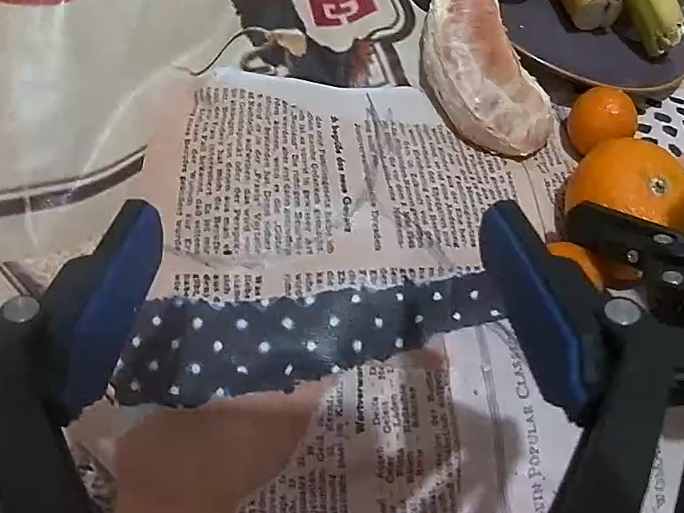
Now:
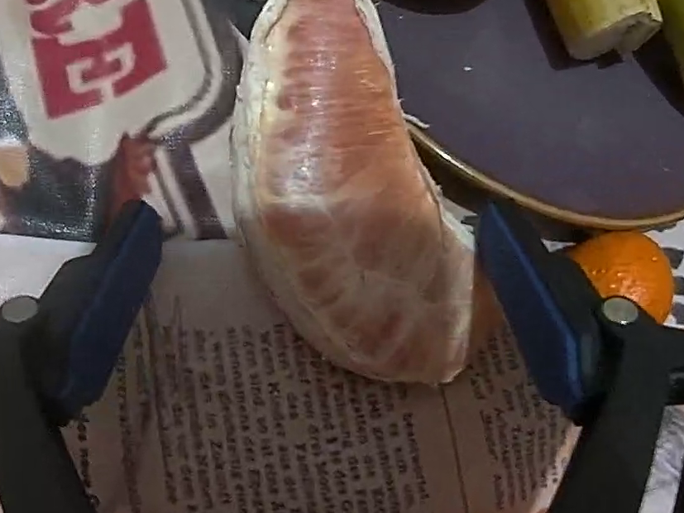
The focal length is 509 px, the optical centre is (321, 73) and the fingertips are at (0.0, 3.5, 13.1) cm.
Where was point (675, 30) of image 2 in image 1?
[632, 10]
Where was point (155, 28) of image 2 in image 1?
out of view
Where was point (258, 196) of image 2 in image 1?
[438, 43]
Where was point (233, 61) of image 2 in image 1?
[409, 12]
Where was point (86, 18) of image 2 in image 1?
out of view
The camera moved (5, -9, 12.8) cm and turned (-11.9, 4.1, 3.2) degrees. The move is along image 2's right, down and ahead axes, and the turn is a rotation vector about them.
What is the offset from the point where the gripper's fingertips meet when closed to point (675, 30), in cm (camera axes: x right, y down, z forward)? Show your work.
In image 1: (632, 10)
Lens distortion: too large to triangulate
Depth ≈ 13.8 cm
Right of the camera ≈ 11.7 cm
Down from the camera ≈ -1.4 cm
Offset = (right, down, depth) - fingertips = (11.7, -1.4, 13.8) - (0.0, 3.5, 13.1) = (11.7, -4.9, 0.7) cm
Would the fingertips close on that exact spot? no
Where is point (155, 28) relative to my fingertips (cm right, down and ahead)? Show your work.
In image 1: out of view, so can't triangulate
Depth ≈ 14.1 cm
Right of the camera ≈ -4.8 cm
Down from the camera ≈ -1.3 cm
Offset = (right, down, depth) - fingertips = (-4.8, -1.3, 14.1) - (0.0, 3.5, 13.1) = (-4.8, -4.8, 1.0) cm
Would the fingertips close on that exact spot? no
